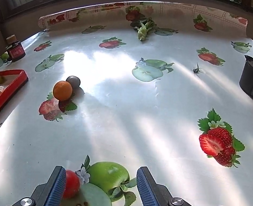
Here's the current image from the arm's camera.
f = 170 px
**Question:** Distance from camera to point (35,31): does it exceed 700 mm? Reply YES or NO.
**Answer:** YES.

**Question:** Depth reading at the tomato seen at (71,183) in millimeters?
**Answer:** ~144 mm.

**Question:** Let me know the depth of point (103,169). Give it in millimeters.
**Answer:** ~181 mm.

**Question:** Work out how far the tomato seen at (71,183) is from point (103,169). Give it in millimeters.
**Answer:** ~46 mm.

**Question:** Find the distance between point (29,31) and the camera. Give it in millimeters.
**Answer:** ~1611 mm.

